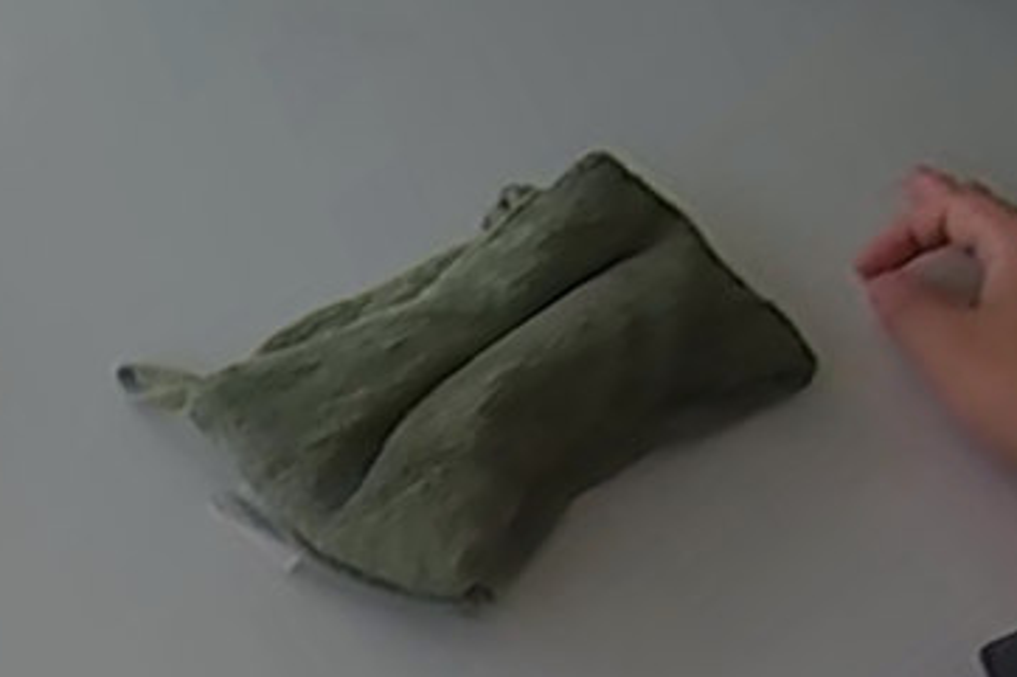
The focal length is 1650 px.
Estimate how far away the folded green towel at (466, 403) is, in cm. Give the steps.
Edges: (222, 511), (739, 273)
True span ≈ 18.8 cm
Span in pixels = sqrt((739 - 222)^2 + (511 - 273)^2) = 569 px
Distance = focal length * true span / span in pixels = 1650 * 18.8 / 569 = 54.5 cm
